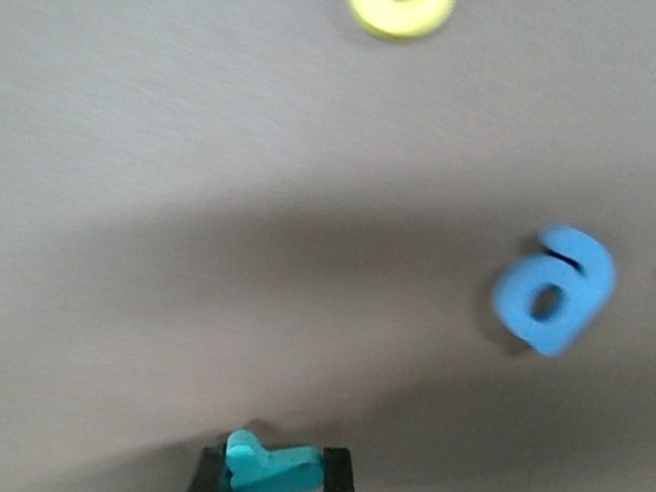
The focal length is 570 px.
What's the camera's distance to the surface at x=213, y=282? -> Roughly 15.9 cm.
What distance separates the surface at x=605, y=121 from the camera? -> Roughly 16.0 cm.
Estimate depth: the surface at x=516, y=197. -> Roughly 16.1 cm.
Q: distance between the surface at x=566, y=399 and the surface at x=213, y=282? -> Roughly 11.0 cm.
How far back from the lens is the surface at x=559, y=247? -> Roughly 15.8 cm.
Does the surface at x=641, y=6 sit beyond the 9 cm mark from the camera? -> Yep.
